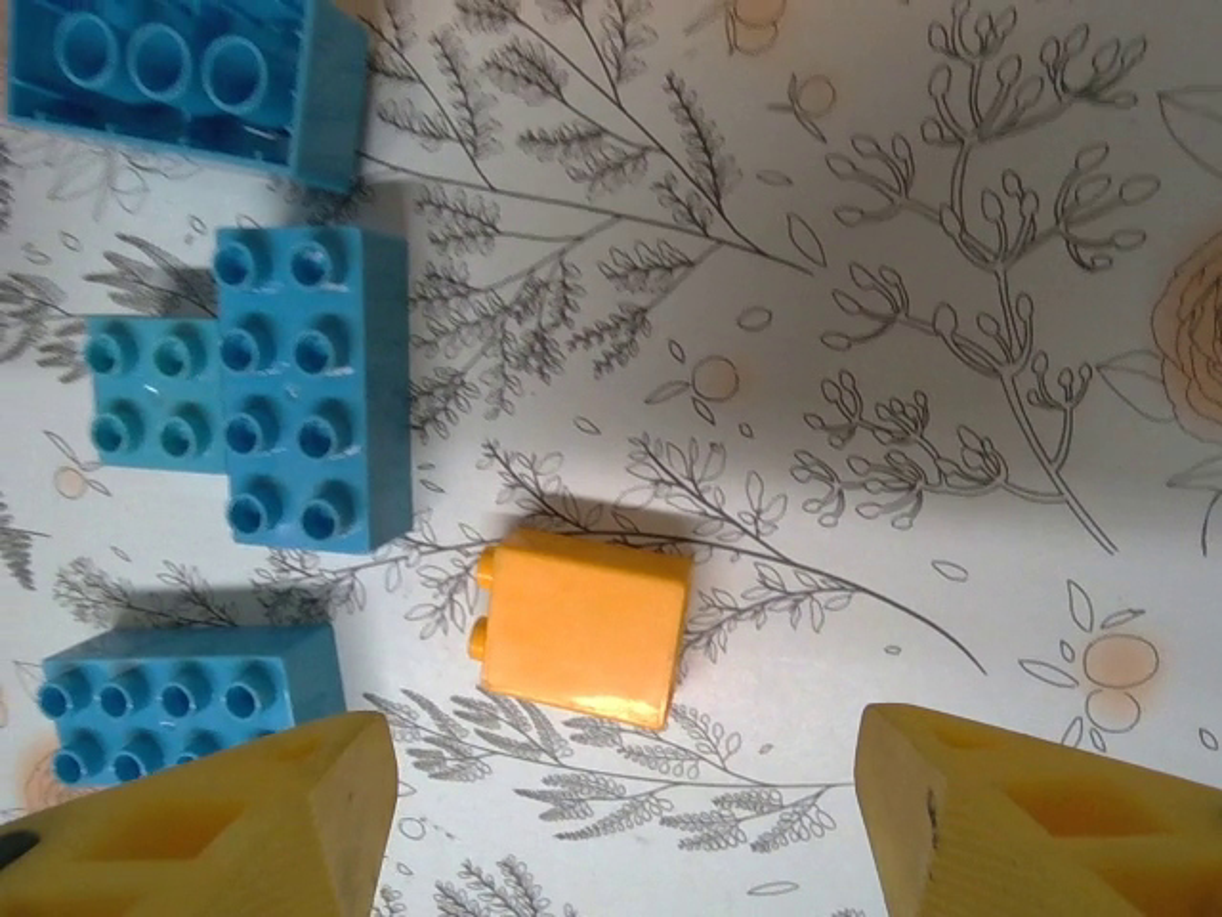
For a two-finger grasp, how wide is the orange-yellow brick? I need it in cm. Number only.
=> 3.9
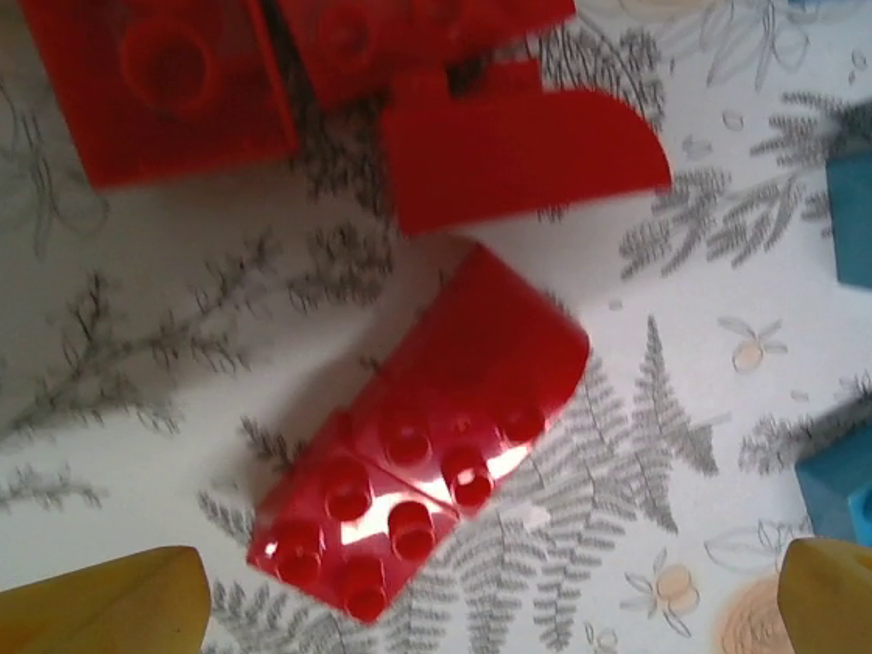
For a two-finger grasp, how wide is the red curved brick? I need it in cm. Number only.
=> 3.4
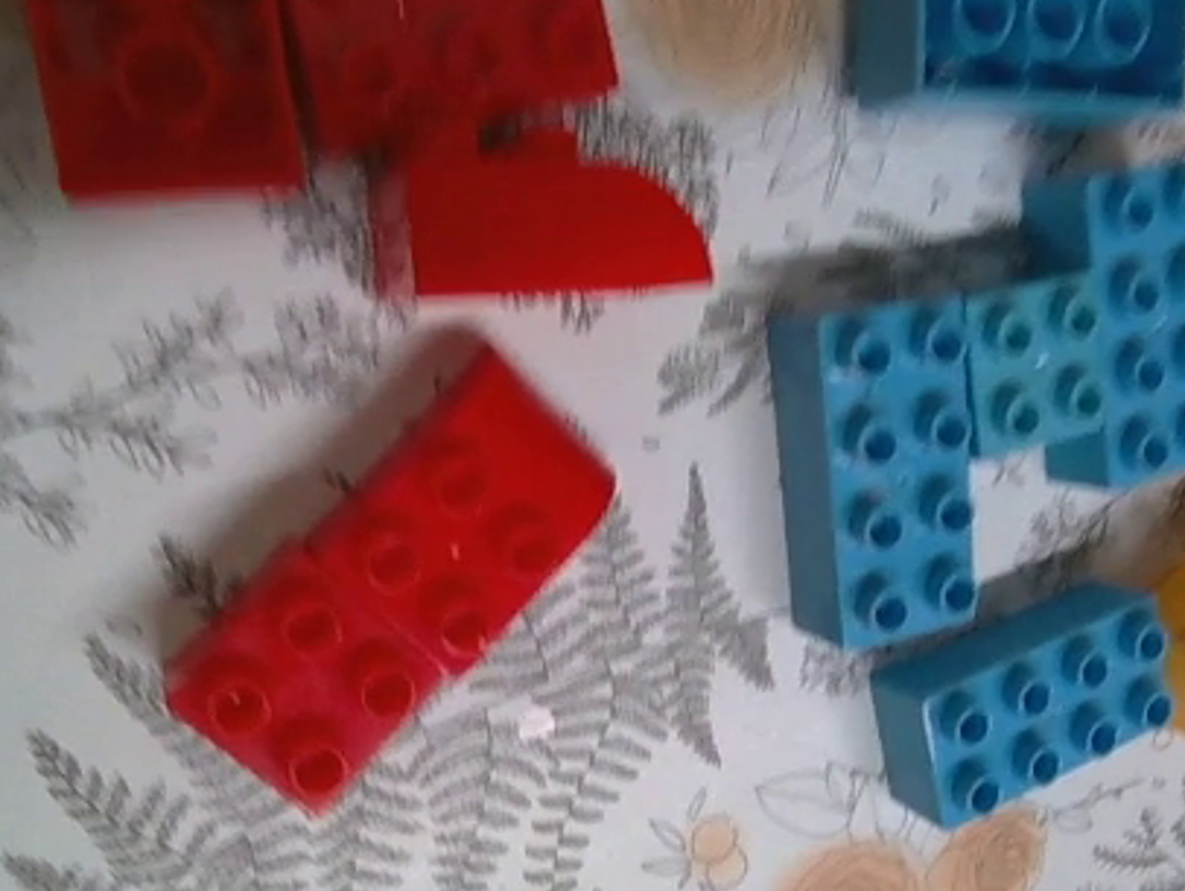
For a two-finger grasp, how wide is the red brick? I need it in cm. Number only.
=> 4.5
